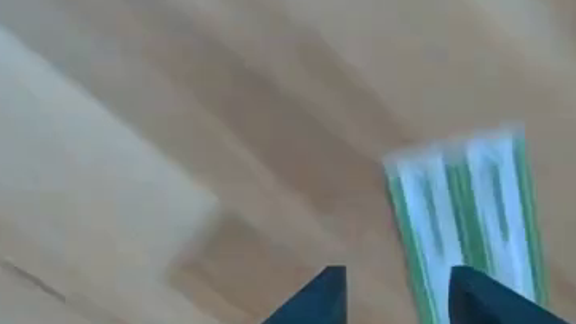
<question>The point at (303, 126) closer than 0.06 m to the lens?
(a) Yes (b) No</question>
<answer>(b)</answer>
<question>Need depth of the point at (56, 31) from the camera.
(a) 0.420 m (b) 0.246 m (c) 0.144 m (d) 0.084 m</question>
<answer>(c)</answer>
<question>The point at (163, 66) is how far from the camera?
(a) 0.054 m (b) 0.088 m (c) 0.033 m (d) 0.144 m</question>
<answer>(d)</answer>
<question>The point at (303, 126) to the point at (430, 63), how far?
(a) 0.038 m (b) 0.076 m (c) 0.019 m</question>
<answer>(a)</answer>
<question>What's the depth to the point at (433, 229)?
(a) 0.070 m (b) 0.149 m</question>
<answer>(b)</answer>
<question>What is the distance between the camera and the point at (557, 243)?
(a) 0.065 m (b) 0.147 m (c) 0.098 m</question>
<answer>(b)</answer>
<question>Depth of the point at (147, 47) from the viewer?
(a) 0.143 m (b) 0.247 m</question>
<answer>(a)</answer>
